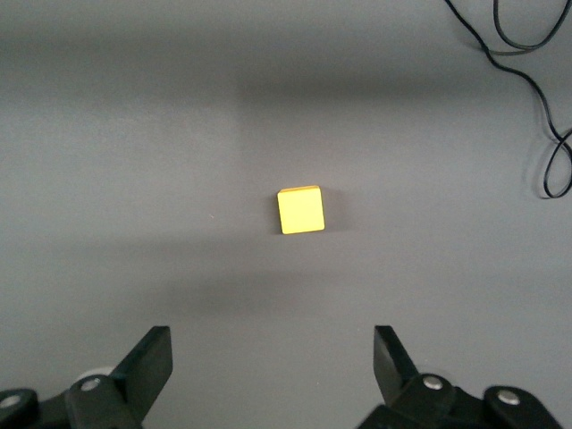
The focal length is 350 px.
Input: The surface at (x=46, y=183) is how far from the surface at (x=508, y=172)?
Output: It comes to 607 mm.
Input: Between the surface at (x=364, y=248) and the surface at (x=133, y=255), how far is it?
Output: Somewhere around 314 mm.
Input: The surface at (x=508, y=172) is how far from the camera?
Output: Depth: 436 mm.
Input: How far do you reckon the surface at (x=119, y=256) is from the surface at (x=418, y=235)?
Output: 406 mm
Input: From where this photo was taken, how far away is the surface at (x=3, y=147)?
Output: The camera is 459 mm from the surface at (x=3, y=147).
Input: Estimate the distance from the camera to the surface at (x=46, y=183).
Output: It's roughly 464 mm from the lens.
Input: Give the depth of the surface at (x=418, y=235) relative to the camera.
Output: The surface at (x=418, y=235) sits about 453 mm away.
